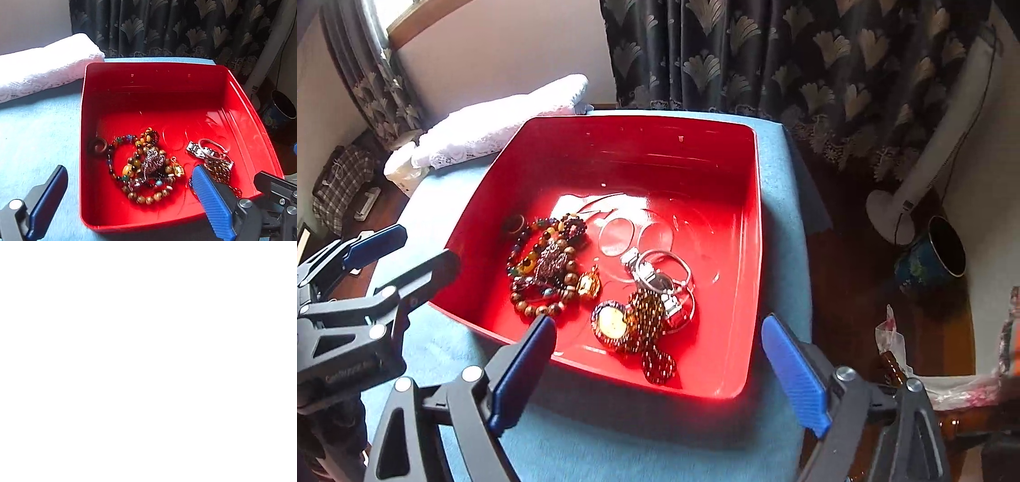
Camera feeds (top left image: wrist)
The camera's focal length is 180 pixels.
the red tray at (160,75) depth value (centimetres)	30.2
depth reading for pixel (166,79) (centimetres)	31.1
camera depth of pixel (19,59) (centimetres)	29.0
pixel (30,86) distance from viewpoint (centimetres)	26.7
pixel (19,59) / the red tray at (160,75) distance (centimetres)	28.8
